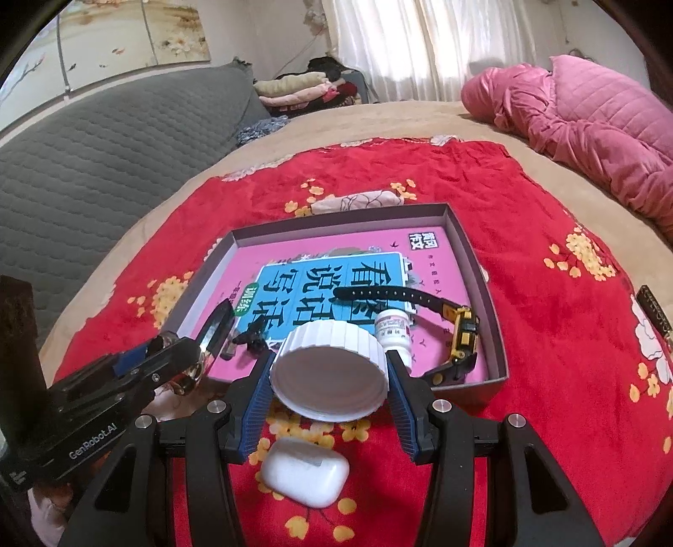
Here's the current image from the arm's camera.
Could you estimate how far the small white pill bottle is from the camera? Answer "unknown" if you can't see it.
7.0 inches.
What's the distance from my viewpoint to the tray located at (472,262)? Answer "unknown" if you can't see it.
8.3 inches.
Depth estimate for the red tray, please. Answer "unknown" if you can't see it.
unknown
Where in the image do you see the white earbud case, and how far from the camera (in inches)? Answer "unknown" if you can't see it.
(304,473), 5.3 inches
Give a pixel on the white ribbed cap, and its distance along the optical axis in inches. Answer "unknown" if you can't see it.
(329,374), 3.9 inches
